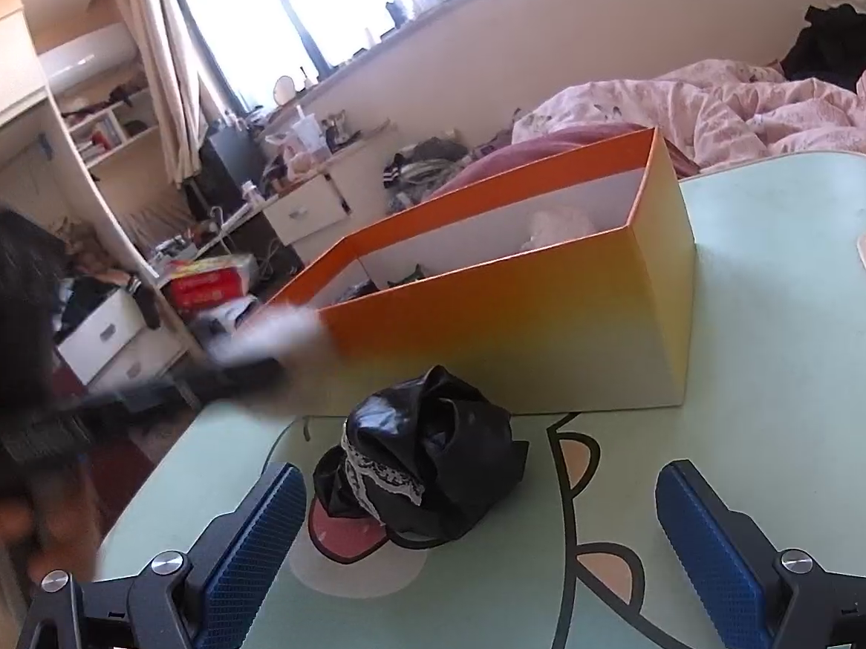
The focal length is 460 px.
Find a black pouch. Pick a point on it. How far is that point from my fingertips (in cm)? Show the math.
Where the fingertips would meet: at (484, 464), depth: about 12.9 cm
Black pouch: at (428, 454), depth: about 13.2 cm
Forward = object depth - fingertip depth = 13.2 - 12.9 = 0.3 cm
Right of the fingertips: about -1.6 cm
Down from the fingertips: about -0.2 cm
Distance = sqrt(forward^2 + right^2 + down^2) = sqrt(0.3^2 + (-1.6)^2 + (-0.2)^2) = 1.6 cm
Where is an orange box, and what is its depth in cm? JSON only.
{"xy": [581, 324], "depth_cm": 13.9}
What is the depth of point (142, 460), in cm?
129.3
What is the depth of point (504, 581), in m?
0.123
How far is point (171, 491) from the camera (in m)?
0.275
